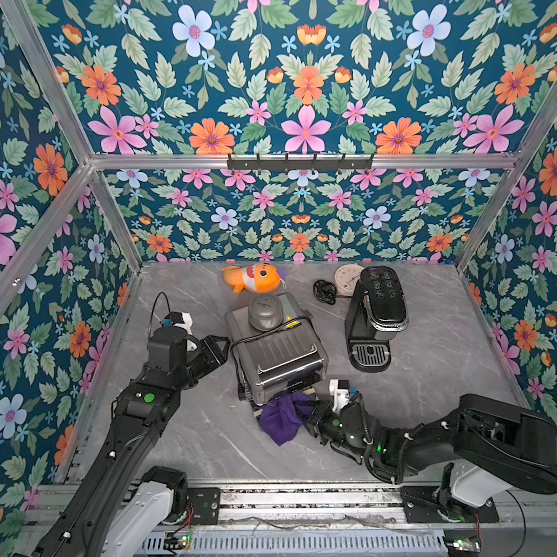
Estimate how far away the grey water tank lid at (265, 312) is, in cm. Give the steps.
Edges: (265, 293), (265, 332)
Actual size ~ 8.3 cm
Apparent size = 332 - 293 = 39 px
Focal length ~ 340 px
Depth = focal length * actual size / apparent size = 340 * 8.3 / 39 = 72.4 cm
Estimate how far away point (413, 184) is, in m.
1.03
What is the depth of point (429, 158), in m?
0.96
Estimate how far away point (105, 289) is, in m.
1.08
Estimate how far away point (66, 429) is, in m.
0.88
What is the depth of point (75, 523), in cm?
41.2
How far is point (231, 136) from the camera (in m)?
0.91
